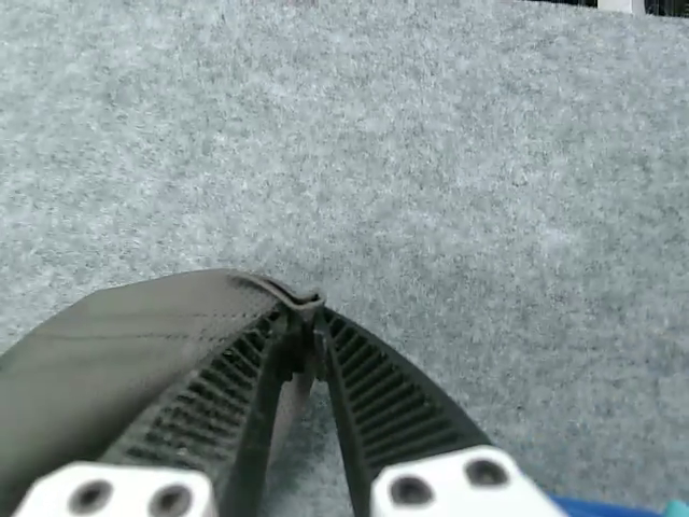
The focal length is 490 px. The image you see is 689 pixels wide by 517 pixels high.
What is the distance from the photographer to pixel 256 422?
9.9cm

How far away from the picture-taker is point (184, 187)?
0.671ft

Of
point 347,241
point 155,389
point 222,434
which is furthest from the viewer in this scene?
point 347,241

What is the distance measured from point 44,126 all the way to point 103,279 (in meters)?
0.080

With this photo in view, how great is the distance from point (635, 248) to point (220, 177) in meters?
0.160

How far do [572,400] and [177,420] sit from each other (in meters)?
0.132

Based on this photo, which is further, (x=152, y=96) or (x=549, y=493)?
(x=152, y=96)

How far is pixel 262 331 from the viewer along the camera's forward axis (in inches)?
4.86

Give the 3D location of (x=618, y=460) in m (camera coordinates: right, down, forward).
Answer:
(0.090, 0.067, 0.159)

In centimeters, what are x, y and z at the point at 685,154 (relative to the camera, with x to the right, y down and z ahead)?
(12.7, -3.6, 18.0)

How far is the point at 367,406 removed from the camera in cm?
9.6

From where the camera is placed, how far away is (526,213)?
7.20 inches

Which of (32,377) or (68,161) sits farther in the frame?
(68,161)

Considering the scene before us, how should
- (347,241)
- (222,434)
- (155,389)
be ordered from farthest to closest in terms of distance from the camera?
(347,241), (155,389), (222,434)

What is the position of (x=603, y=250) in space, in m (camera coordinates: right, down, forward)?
(0.094, -0.001, 0.176)

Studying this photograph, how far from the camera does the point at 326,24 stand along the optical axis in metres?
0.216

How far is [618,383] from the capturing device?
16.4 cm

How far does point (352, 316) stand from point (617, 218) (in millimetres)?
102

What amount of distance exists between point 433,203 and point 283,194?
6.0 centimetres

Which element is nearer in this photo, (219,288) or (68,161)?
(219,288)

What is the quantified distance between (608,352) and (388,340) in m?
0.075

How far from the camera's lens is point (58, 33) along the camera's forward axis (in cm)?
23.4

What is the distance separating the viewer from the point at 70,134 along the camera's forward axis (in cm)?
21.8
